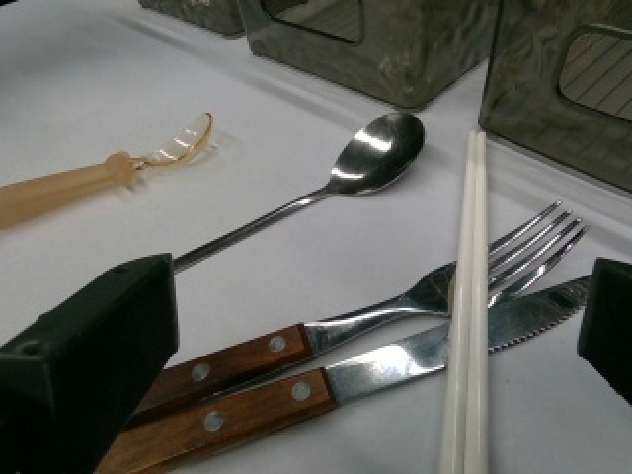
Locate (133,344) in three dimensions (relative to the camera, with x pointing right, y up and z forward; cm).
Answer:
(-3.2, -1.9, 7.7)

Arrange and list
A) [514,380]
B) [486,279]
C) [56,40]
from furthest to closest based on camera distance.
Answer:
1. [56,40]
2. [486,279]
3. [514,380]

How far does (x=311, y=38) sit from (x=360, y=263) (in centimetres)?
15.3

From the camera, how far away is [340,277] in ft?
0.554

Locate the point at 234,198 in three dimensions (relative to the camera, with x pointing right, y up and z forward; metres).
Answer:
(-0.039, 0.019, 0.210)

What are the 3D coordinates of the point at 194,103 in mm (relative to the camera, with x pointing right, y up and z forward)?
(-77, 85, 278)

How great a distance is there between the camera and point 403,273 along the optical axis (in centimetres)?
16.5

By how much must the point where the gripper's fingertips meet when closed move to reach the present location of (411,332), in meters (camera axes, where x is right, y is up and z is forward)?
(0.020, -0.027, 0.038)

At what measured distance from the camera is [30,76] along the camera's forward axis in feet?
1.135

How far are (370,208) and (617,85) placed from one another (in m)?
0.156

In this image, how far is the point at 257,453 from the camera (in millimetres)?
132

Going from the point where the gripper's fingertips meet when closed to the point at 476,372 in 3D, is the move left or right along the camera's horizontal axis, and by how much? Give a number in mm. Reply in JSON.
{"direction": "right", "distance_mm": 37}

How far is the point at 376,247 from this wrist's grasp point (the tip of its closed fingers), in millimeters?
65

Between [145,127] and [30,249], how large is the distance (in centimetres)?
9.9

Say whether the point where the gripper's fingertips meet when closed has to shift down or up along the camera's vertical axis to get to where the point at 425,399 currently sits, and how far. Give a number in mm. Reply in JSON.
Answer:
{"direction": "down", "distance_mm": 45}

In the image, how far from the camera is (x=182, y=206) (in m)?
0.213

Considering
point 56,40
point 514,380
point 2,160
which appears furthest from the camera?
point 56,40

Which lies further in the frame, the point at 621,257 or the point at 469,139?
the point at 469,139

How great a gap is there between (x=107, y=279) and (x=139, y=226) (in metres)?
0.136

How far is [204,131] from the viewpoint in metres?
0.246

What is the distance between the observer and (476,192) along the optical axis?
18.5 cm

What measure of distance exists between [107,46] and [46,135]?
12.3 centimetres

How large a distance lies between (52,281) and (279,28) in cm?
19.2

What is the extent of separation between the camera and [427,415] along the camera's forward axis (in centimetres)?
13.0

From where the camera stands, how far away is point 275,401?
132 millimetres

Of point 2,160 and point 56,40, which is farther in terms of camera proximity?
point 56,40

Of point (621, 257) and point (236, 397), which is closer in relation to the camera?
point (236, 397)
